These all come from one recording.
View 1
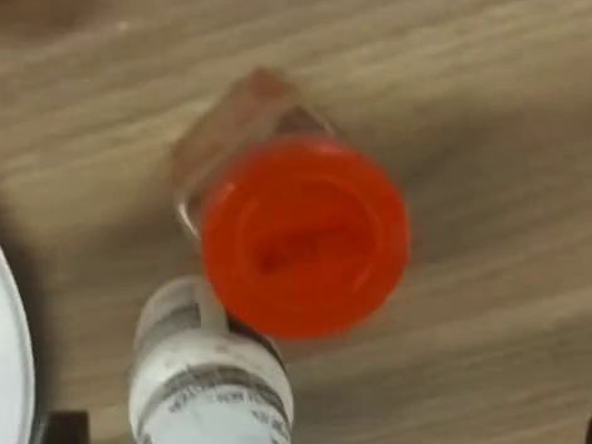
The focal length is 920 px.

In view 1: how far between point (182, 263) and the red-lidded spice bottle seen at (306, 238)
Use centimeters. 11.7 cm
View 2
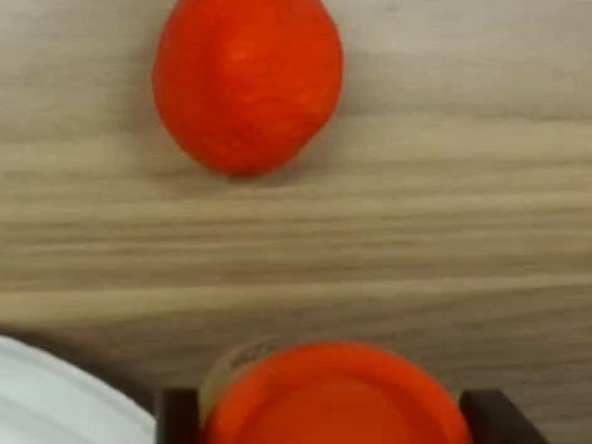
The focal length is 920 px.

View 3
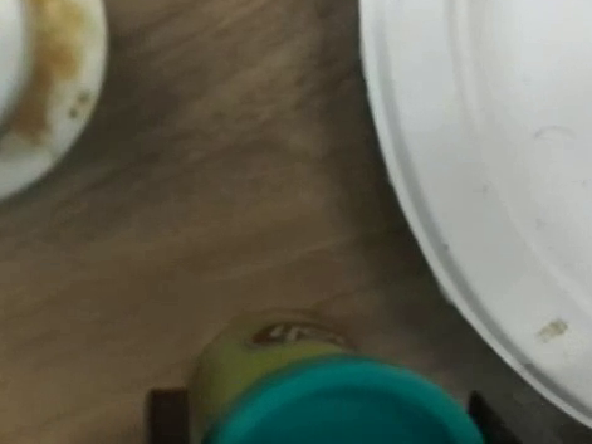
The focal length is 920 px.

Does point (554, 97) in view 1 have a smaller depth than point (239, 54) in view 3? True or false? false
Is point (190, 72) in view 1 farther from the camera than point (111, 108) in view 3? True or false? true
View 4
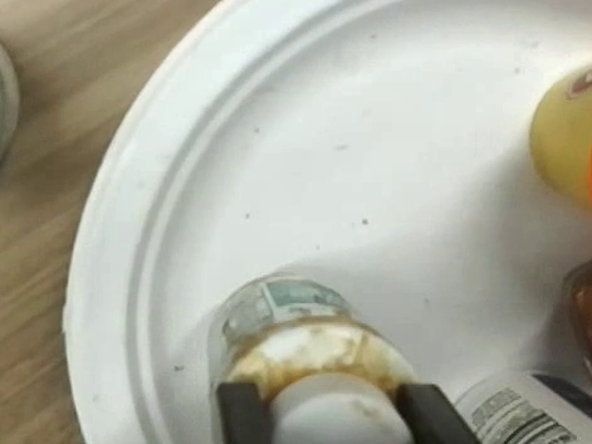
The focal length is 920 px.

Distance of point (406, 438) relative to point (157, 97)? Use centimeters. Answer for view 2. 9.7 cm
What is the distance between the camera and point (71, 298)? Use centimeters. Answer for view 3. 19.0 cm
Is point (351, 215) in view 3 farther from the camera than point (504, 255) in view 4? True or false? false
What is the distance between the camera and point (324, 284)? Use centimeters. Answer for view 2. 24.9 cm
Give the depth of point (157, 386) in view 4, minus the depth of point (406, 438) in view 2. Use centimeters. 8.8 cm
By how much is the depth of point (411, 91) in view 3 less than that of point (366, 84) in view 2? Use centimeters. 6.9 cm
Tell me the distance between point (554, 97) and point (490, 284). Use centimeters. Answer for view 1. 6.3 cm
